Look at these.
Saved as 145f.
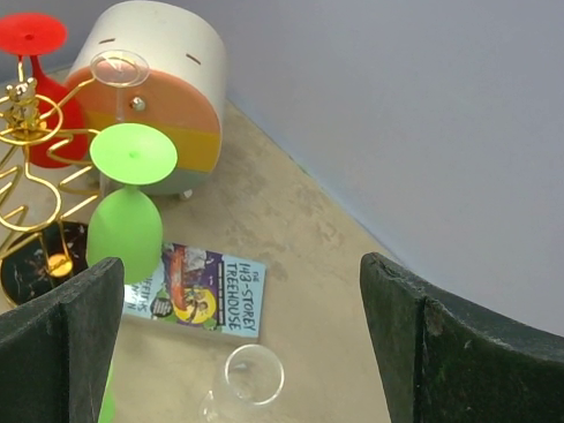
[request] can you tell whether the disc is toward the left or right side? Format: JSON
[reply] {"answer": "left"}
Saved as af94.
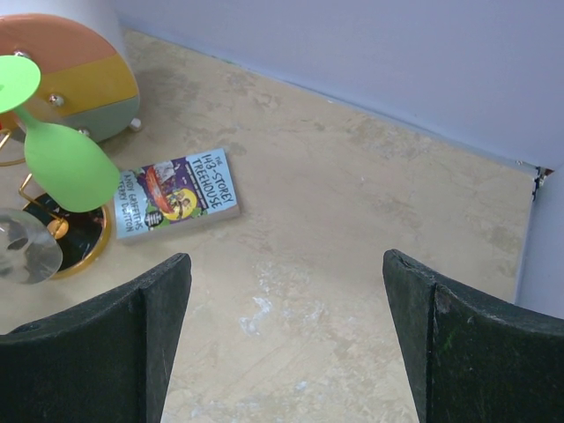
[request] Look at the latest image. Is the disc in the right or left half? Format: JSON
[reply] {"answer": "left"}
